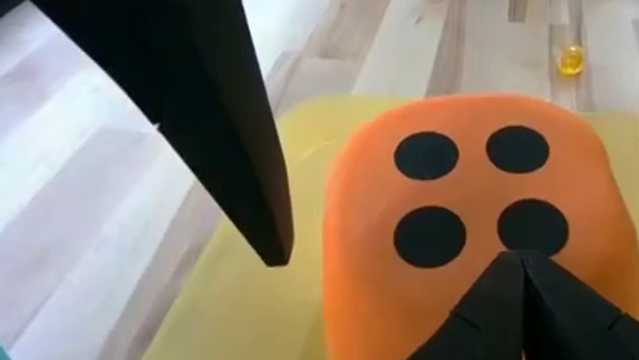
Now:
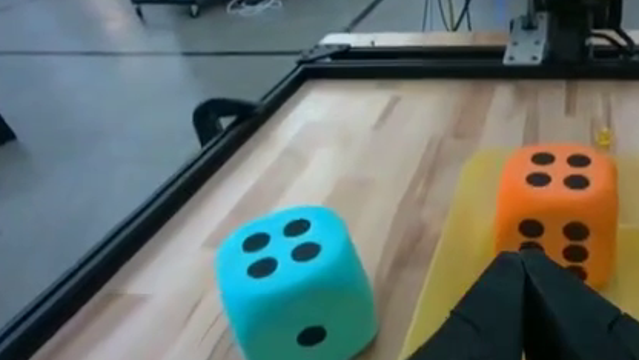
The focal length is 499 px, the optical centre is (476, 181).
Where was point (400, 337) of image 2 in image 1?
out of view
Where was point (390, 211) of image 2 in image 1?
[171, 204]
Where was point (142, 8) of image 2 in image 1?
out of view
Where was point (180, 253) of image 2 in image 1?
out of view
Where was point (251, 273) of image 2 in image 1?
out of view
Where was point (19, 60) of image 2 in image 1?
out of view
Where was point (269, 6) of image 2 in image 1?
out of view
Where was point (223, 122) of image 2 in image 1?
out of view
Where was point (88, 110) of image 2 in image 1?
out of view
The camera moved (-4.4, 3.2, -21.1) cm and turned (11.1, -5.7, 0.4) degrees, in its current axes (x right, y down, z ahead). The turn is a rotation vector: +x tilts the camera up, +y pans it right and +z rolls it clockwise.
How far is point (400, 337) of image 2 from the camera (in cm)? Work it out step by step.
In image 1: out of view, so can't triangulate
Depth ≈ 34.0 cm
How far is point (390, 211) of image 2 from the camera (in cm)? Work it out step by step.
In image 1: (171, 204)
Lens distortion: small
With the camera's turn undone = (171, 204) rotated by (-11.1, 5.7, -0.4) degrees = (229, 301)
Parallax in x = 229 − 390 = -161 px
Pixels from centre = 229 − 476 = -247 px
Depth = (focal length × move right − pixels from centre × move ahead) ÷ parallax = (499 × (-4.4) − (-247) × (-21.1)) ÷ (-161) = (-2195.6 − 5211.7) ÷ (-161) = -7407.3 ÷ (-161) = 46.0 cm
